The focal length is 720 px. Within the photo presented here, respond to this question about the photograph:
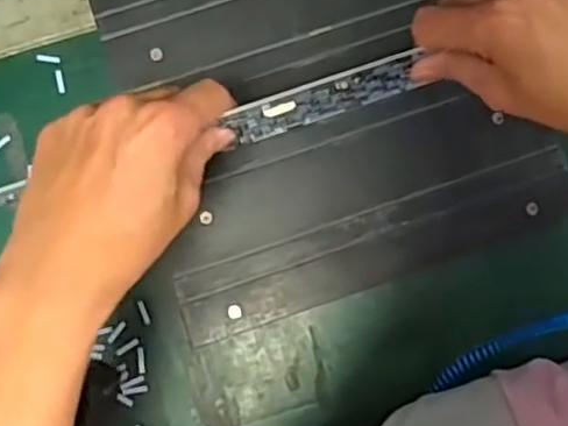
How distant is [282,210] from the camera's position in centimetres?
43.7

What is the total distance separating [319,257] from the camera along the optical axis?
43.8cm

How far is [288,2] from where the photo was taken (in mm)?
439

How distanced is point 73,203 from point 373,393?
0.253 m

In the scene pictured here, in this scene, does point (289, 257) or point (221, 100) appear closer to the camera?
point (221, 100)

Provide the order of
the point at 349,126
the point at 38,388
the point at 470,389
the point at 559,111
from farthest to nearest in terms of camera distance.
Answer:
the point at 349,126
the point at 470,389
the point at 559,111
the point at 38,388

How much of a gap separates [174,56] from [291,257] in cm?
14.4

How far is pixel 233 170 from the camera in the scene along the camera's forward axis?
433 millimetres

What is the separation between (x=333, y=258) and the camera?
439 mm

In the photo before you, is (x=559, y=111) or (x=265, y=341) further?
(x=265, y=341)

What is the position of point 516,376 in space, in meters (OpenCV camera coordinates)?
(0.117, 0.080, 0.372)

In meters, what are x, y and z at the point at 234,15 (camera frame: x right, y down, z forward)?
(-0.031, -0.124, 0.440)

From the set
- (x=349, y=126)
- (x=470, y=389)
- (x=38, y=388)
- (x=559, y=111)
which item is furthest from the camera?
(x=349, y=126)

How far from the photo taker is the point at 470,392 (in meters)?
0.370

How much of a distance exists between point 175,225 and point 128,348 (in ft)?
0.625

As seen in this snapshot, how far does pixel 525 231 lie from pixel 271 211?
155 mm

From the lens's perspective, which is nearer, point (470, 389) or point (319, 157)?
point (470, 389)

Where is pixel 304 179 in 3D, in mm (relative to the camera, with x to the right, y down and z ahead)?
(13, -21, 434)

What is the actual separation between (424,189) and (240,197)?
11.1 centimetres

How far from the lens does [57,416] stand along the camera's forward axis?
269 millimetres

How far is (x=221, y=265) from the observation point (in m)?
0.440

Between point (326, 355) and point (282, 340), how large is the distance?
0.093 ft

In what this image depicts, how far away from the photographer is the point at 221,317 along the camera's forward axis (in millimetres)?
443
